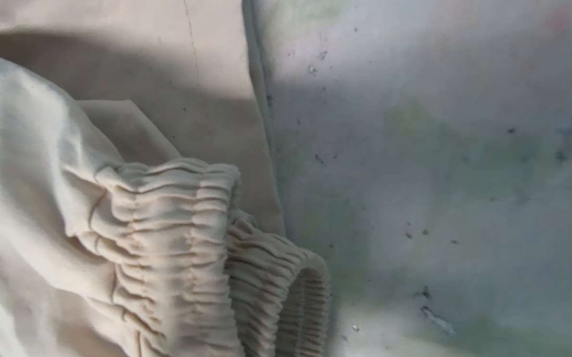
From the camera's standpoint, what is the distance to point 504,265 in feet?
0.37

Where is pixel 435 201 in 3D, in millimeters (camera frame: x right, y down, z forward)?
(49, 8, 119)

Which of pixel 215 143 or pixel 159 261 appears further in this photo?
pixel 215 143

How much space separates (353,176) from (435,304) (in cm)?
5.0

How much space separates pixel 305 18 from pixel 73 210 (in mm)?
107

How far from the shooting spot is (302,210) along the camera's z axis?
133 millimetres

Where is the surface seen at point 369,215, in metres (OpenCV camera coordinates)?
(0.030, 0.014, 0.125)

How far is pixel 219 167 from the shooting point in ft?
0.31

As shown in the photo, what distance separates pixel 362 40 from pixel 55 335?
15.9 cm

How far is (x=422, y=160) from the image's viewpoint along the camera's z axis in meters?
0.12

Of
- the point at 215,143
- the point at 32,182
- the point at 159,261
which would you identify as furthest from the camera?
the point at 215,143

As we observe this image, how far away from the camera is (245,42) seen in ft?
0.44

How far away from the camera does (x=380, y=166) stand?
0.12m

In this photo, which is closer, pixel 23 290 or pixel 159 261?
pixel 159 261

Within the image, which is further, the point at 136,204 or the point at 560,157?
the point at 560,157

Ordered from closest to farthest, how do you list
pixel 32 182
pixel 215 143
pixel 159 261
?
pixel 159 261 → pixel 32 182 → pixel 215 143

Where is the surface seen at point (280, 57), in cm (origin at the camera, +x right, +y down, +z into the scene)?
(-0.3, -4.4, 13.8)

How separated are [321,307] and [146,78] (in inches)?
4.85

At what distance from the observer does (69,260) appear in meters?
0.10

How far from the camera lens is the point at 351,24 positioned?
0.13 meters

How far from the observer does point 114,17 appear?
15.2cm

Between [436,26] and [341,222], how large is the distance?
6.7cm

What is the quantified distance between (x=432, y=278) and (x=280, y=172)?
0.215ft
